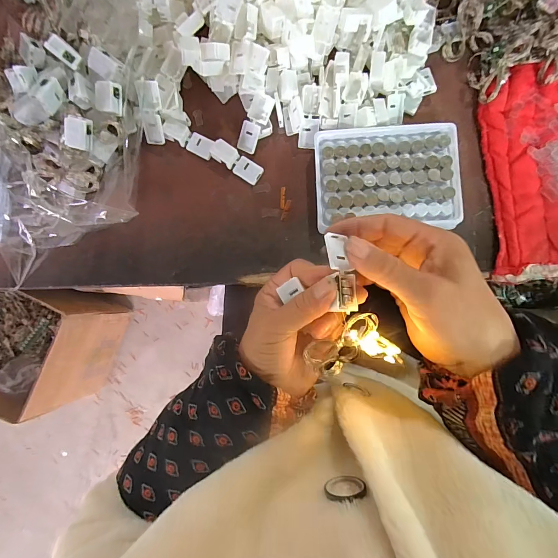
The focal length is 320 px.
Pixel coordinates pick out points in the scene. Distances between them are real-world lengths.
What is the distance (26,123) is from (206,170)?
0.531ft

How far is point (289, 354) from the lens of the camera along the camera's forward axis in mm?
230

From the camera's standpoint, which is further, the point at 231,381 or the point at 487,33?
the point at 487,33

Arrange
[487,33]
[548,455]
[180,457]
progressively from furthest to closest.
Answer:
[487,33], [180,457], [548,455]

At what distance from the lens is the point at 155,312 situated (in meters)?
1.050

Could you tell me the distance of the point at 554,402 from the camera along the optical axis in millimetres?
188

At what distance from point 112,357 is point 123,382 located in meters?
0.122

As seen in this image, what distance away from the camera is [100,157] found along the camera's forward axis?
0.308 meters

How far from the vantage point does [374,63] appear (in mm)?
294

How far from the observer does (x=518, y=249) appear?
0.297 meters

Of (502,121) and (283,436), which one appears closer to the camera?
(283,436)

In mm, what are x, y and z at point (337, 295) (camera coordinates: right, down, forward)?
(38, 11, 210)

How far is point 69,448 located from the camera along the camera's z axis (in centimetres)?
105.7

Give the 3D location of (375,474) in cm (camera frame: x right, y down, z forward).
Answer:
(5.1, 10.3, 16.9)

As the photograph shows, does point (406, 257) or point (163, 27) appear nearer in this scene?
point (406, 257)

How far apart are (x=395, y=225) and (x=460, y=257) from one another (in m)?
0.047

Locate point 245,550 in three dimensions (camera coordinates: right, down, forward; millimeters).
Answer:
(-18, 147, 173)

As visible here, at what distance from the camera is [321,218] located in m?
0.299

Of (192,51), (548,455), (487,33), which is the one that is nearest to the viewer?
(548,455)

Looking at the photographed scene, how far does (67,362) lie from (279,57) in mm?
838

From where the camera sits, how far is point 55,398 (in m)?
0.815

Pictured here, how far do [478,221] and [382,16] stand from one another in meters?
0.203

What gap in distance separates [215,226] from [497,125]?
0.293 meters
